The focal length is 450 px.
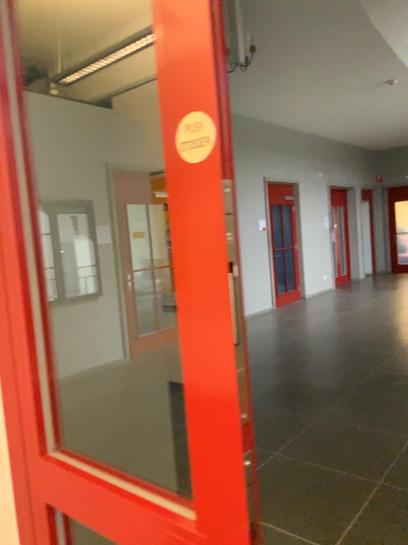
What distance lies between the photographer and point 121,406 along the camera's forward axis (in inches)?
55.2

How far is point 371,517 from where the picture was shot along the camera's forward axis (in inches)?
90.9

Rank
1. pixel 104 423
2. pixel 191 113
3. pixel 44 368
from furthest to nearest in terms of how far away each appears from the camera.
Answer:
pixel 104 423, pixel 44 368, pixel 191 113

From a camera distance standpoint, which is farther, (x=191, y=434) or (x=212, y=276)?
(x=191, y=434)

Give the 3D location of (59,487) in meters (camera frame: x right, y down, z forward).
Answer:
(-0.27, 0.42, 0.85)

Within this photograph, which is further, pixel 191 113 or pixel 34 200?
pixel 34 200

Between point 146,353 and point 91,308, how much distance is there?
0.90 ft

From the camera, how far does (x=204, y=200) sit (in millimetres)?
553

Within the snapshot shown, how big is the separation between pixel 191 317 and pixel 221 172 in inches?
7.5

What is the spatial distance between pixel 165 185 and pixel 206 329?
197 mm

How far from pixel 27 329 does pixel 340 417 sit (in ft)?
10.3

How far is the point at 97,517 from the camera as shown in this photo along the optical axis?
775 millimetres

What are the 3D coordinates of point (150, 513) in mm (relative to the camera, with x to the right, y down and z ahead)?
(-79, 372, 680)

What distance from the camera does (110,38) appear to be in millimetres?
3926

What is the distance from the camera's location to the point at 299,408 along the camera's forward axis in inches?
146

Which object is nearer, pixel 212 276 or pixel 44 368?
pixel 212 276

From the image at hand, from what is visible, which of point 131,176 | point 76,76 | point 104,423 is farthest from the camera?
point 76,76

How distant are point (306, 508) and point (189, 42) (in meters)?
2.49

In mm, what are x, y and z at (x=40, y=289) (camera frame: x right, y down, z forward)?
(-321, 45, 888)

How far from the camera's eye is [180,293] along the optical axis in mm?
598

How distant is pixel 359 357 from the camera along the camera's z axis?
499 centimetres

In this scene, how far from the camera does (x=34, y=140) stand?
116 cm

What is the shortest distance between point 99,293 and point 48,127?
0.49 metres
